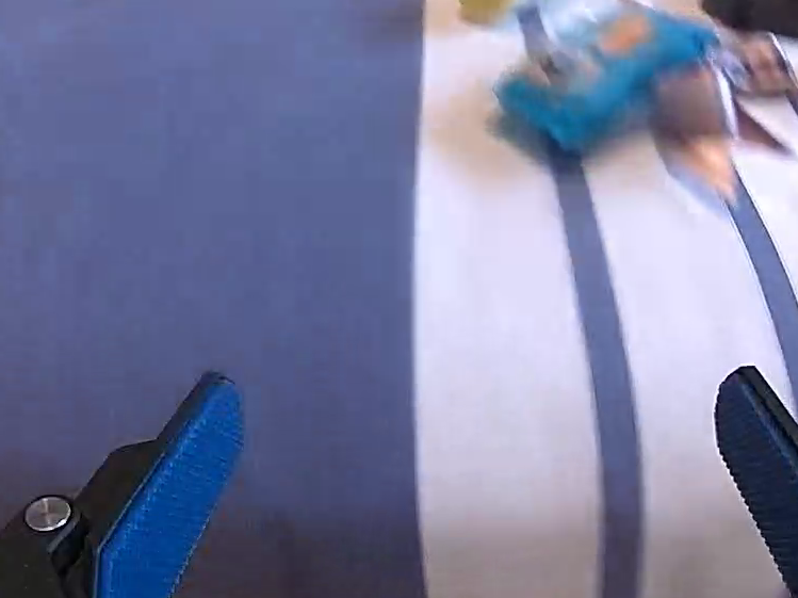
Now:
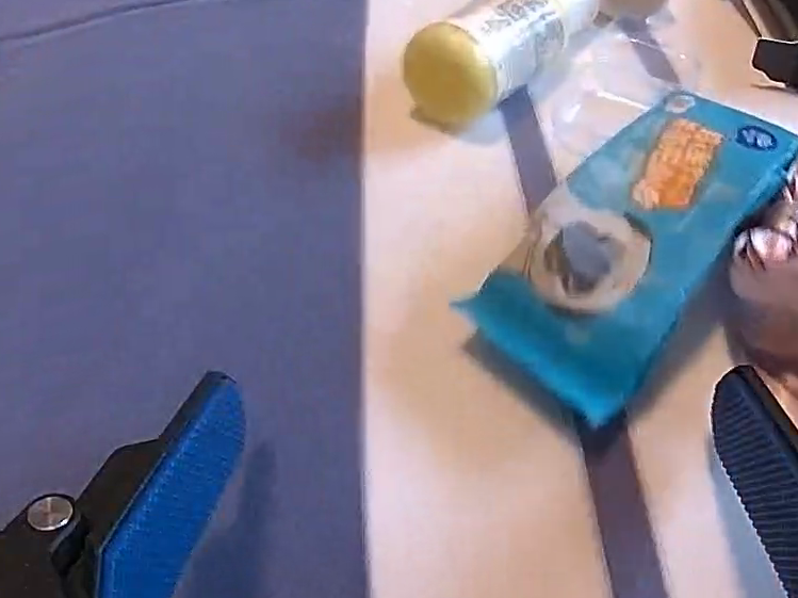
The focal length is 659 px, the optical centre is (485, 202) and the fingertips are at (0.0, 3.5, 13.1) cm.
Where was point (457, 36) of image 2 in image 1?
out of view
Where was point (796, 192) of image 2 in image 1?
[711, 67]
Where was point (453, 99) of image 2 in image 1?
[488, 0]
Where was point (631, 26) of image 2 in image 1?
out of view
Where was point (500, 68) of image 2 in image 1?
out of view
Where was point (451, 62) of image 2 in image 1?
out of view
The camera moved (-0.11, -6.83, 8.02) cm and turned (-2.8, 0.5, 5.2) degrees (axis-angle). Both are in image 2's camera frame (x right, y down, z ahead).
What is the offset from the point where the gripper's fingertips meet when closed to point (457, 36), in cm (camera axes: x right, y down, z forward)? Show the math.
Same point in image 1: out of view, so can't triangulate
Depth by eye ≈ 18.0 cm
Right of the camera = (x − centre x) × depth / focal length = (457 − 485) × 18.0 / 659 = -0.8 cm
Down from the camera = (y − centre y) × depth / focal length = (36 − 202) × 18.0 / 659 = -4.5 cm
From the fingertips = (right, down, depth) − fingertips = (-0.8, -4.5, 18.0) − (0.0, 3.5, 13.1) = (-0.8, -8.0, 4.9) cm
Would the fingertips close on that exact spot? no
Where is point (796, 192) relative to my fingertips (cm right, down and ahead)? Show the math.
Same point in image 1: (711, 67)
Lens distortion: too large to triangulate
Depth by eye ≈ 15.5 cm
Right of the camera ≈ 7.9 cm
Down from the camera ≈ -0.3 cm
From the fingertips = (right, down, depth) − fingertips = (7.9, -0.3, 15.5) − (0.0, 3.5, 13.1) = (7.9, -3.8, 2.4) cm
Would the fingertips close on that exact spot? no
